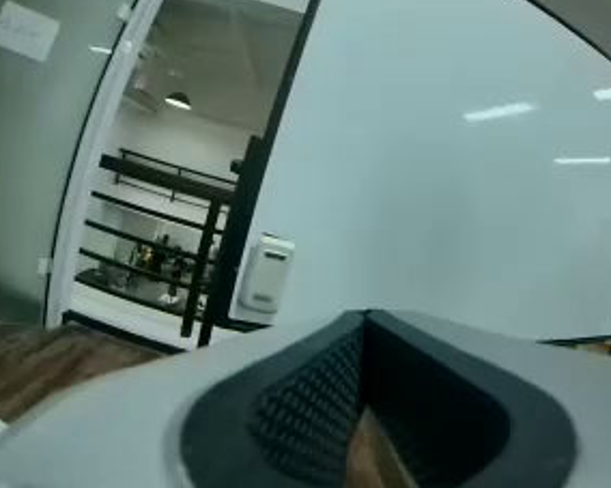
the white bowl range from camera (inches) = not in view
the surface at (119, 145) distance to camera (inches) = 119.5
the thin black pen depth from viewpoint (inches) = thin black pen not visible
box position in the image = (267, 274)
